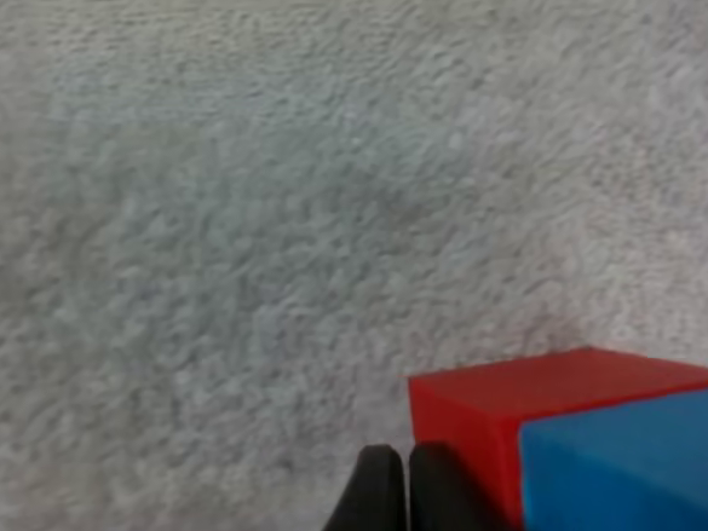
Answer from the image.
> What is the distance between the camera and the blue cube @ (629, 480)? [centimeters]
6.1 cm
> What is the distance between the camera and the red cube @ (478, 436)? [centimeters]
8.3 cm
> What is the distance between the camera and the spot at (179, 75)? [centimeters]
12.3 cm
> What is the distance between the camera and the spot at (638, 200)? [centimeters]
13.4 cm
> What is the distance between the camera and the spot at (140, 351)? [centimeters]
12.3 cm
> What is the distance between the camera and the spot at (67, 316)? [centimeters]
12.1 cm
